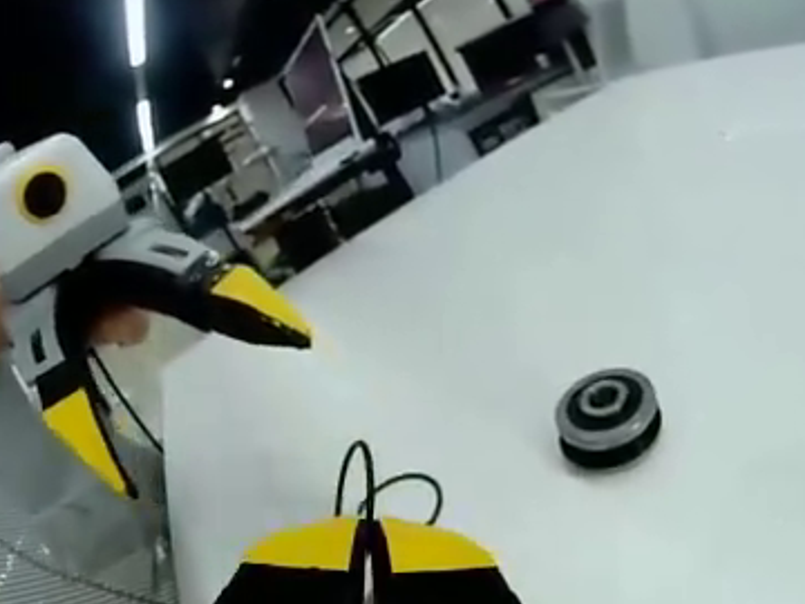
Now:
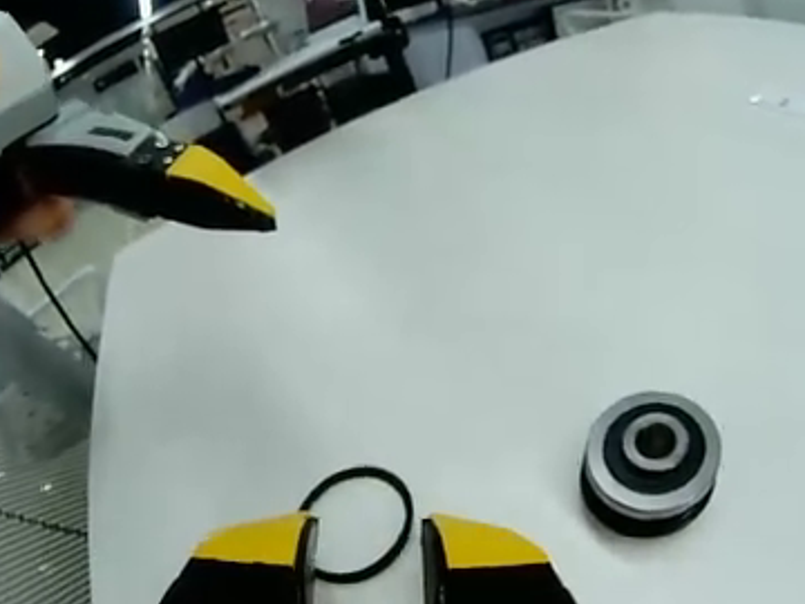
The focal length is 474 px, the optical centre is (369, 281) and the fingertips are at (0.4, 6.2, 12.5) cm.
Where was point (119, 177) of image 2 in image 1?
[173, 294]
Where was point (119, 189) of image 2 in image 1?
[176, 304]
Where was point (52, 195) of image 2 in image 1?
[126, 304]
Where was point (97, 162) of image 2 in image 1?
[154, 279]
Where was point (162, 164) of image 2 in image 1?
[210, 282]
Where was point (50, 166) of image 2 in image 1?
[117, 280]
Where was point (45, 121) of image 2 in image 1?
[117, 234]
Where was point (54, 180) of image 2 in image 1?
[122, 292]
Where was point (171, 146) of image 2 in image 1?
[219, 265]
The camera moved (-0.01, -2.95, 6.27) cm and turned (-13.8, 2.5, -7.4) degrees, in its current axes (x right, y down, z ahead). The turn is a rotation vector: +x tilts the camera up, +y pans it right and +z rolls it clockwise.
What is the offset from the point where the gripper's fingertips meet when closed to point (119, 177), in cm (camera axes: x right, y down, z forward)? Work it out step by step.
In image 1: (173, 294)
Lens distortion: too large to triangulate
Estimated depth ≈ 16.7 cm
Right of the camera ≈ -10.0 cm
Down from the camera ≈ -4.1 cm
From the fingertips = (right, down, depth) - fingertips = (-10.0, -4.1, 16.7) - (0.4, 6.2, 12.5) = (-10.4, -10.3, 4.2) cm
Between the fingers? no
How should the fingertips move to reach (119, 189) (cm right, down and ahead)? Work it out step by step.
In image 1: (176, 304)
Lens distortion: too large to triangulate
Estimated depth ≈ 17.1 cm
Right of the camera ≈ -10.2 cm
Down from the camera ≈ -3.8 cm
From the fingertips = (right, down, depth) - fingertips = (-10.2, -3.8, 17.1) - (0.4, 6.2, 12.5) = (-10.6, -10.0, 4.6) cm
Between the fingers? no
